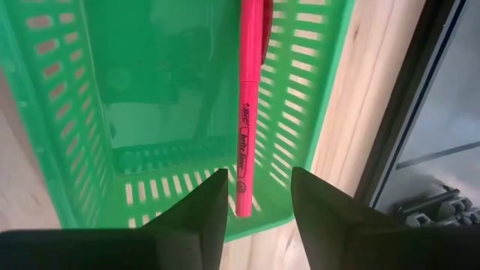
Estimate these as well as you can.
Q1. How do I get my jaws over to the red marker at (247, 98)? Need all three directions.
A1. left by 0.5 cm, up by 3.1 cm and forward by 2.4 cm

